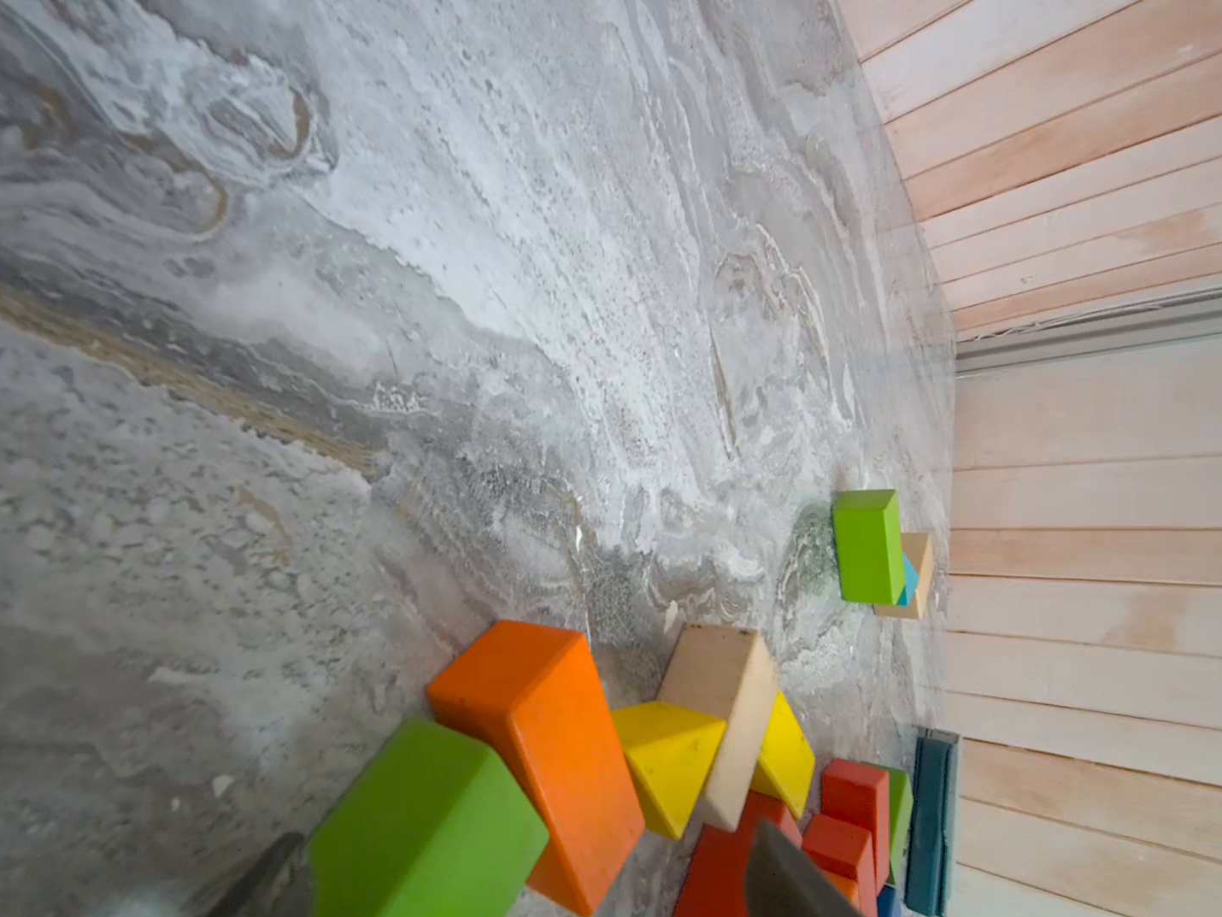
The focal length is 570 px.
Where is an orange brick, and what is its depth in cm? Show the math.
Position in the image: (518, 692)
Opposite edges: (486, 634), (618, 871)
Apparent size = √((618 - 486)² + (871 - 634)²) = 271 px
Actual size ≈ 6.3 cm
Distance = focal length · actual size / apparent size = 570 · 6.3 / 271 = 13.3 cm
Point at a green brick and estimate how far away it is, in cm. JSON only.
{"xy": [905, 792], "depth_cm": 37.3}
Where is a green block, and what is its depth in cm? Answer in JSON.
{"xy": [426, 849], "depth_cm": 10.1}
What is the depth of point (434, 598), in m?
0.137
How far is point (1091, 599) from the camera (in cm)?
63.4
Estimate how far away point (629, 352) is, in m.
0.194
